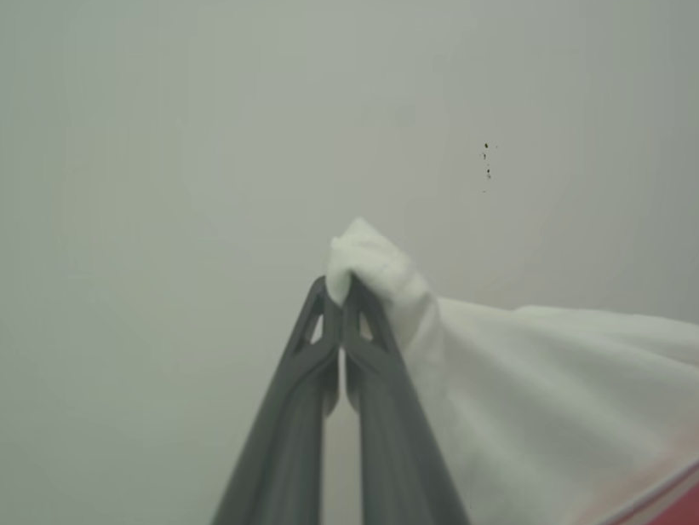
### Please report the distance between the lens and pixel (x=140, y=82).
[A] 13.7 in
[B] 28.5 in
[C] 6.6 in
A

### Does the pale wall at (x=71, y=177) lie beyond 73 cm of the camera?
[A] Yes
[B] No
B

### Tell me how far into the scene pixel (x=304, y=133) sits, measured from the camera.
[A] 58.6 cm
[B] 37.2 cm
B

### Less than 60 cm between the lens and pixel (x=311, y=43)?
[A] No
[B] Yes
B

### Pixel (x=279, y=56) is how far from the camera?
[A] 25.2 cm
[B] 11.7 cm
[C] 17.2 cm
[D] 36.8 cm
D

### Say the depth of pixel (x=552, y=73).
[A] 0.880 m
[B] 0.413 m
B

